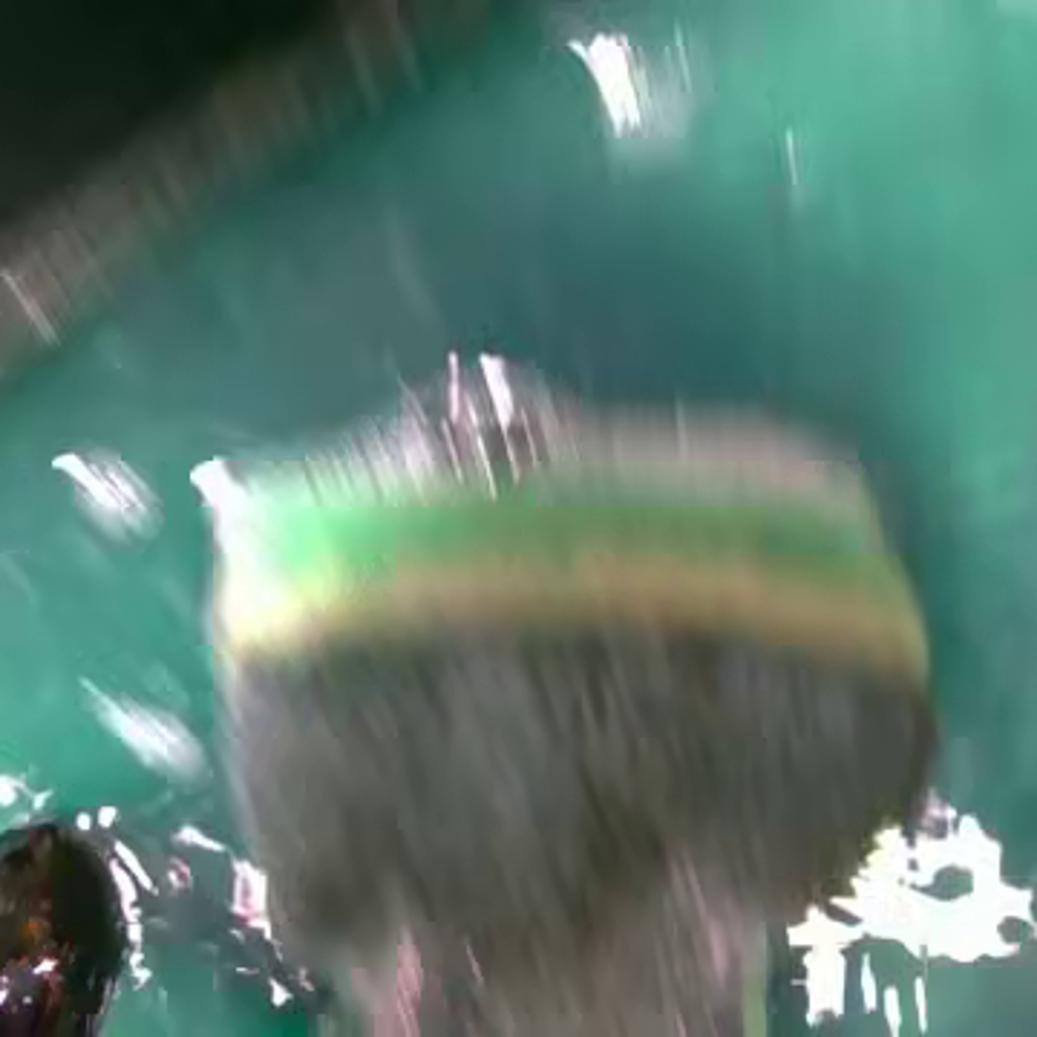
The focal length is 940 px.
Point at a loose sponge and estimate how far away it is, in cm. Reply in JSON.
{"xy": [568, 663], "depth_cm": 9.4}
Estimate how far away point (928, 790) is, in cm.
10.4
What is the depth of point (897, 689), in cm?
9.9
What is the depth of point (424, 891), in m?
0.102
